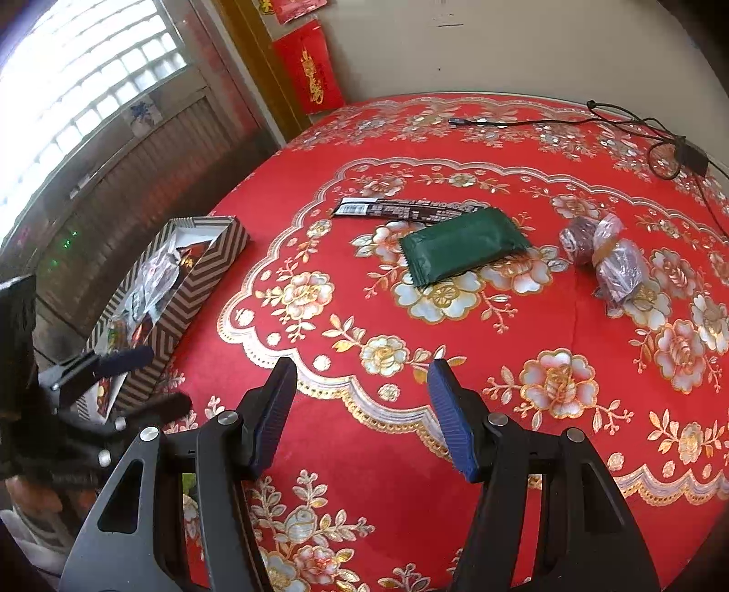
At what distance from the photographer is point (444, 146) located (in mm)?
306

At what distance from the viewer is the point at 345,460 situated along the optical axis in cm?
14.4

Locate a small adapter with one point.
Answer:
(684, 155)

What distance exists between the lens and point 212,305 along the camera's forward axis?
26.5 cm

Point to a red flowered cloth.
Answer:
[503, 406]

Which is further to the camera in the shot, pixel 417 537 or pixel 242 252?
pixel 242 252

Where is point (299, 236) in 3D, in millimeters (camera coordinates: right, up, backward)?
(-64, 64, -280)

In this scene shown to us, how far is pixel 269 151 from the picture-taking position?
695 mm

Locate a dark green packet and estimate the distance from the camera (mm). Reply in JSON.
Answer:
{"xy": [460, 248], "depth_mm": 194}

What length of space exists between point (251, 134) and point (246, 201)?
1.319ft

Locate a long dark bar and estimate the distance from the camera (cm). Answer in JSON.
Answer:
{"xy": [401, 210], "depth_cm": 24.0}

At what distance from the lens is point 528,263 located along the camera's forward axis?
17.8cm

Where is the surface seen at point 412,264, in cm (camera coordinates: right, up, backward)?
(3.8, 2.5, -20.5)

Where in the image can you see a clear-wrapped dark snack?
[611,260]

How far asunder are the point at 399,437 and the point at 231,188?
28.01 inches

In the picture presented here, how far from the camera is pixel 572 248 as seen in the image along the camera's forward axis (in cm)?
14.3

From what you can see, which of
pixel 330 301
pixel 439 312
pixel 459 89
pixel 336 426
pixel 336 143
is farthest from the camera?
pixel 459 89

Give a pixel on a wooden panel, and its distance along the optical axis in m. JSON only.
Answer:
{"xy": [171, 144], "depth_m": 0.459}

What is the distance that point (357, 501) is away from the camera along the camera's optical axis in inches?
5.00

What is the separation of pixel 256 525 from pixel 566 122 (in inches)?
22.94

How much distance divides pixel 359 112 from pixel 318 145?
156 mm

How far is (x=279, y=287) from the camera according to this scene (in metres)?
0.245

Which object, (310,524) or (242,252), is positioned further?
(242,252)
